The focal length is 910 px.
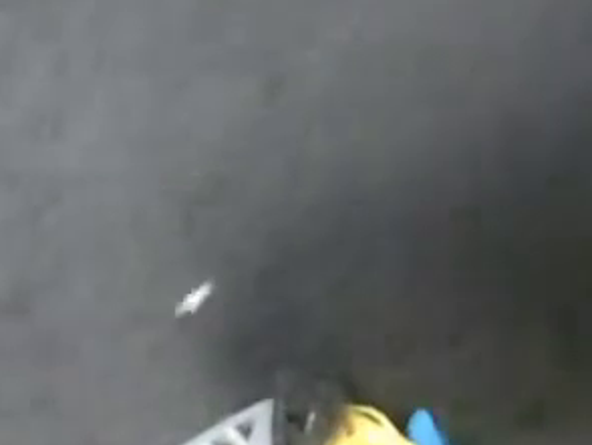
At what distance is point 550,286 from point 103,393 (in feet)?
0.20

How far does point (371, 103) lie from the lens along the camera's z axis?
10.5 cm

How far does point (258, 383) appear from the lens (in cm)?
12.0

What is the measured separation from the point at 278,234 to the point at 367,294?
0.54 inches

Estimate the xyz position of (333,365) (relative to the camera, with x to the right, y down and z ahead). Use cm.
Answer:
(0.5, 1.9, 11.9)

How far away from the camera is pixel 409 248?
112mm

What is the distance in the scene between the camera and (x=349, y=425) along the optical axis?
0.395 ft

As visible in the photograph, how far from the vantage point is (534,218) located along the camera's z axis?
0.11m

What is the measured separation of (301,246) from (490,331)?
0.089ft

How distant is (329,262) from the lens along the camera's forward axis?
11.3 cm

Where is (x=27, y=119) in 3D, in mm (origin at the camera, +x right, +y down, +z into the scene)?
(-30, -12, 107)

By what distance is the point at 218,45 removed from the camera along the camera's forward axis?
10.3 cm

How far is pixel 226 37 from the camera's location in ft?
0.34

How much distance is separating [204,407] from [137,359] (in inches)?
0.44

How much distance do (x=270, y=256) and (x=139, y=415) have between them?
0.03 metres

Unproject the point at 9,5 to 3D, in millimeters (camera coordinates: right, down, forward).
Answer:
(-31, -23, 102)

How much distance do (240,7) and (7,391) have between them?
60 millimetres

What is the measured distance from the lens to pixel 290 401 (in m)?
0.12
